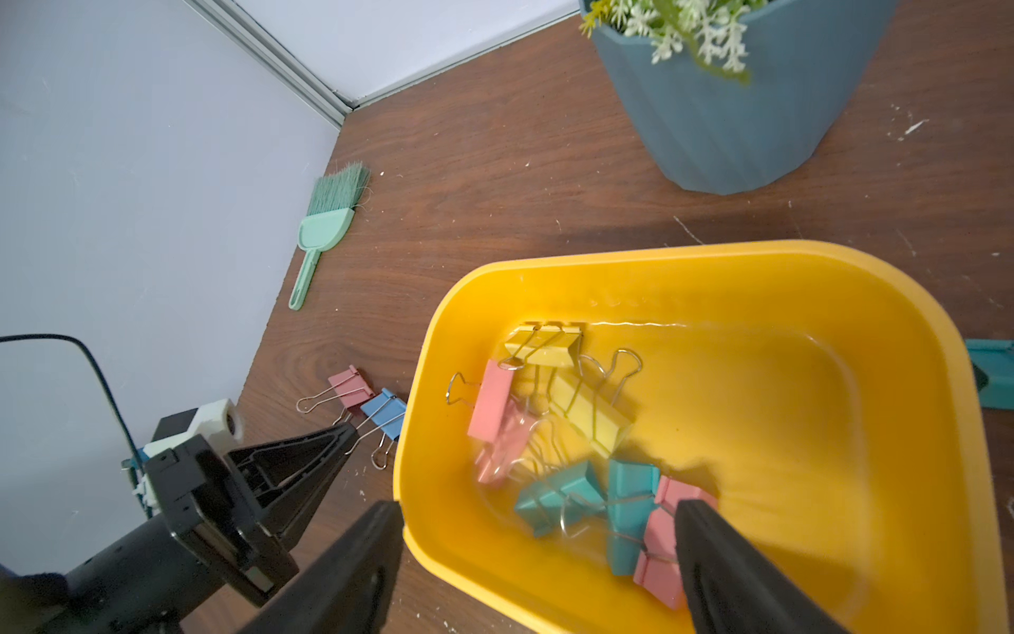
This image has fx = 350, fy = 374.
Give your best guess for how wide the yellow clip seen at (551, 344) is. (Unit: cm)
about 2.8 centimetres
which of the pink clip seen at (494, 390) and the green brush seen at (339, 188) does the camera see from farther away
the green brush
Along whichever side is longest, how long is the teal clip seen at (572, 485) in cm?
about 5.4 centimetres
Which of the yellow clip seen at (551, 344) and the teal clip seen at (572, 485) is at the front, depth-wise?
the teal clip
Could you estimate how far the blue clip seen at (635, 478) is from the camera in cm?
about 19.8 centimetres
